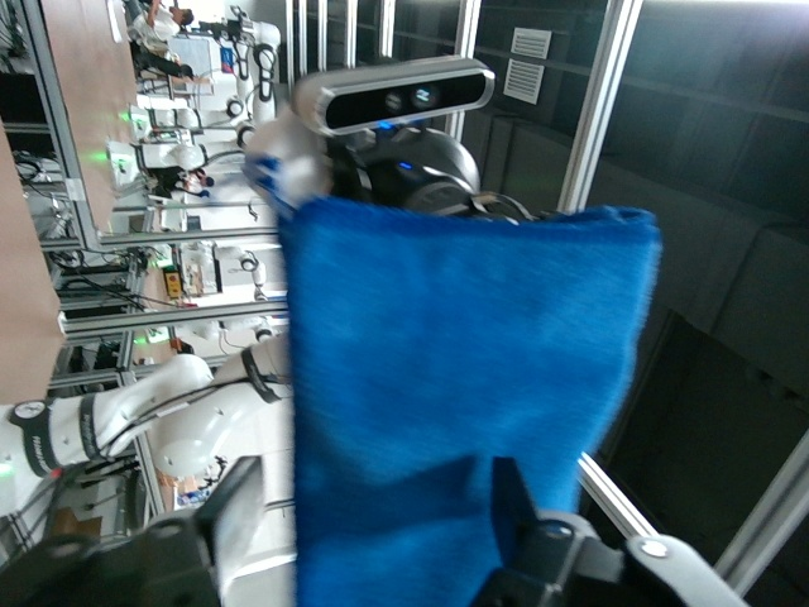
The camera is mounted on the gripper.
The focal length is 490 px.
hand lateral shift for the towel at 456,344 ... right: 1.0 in
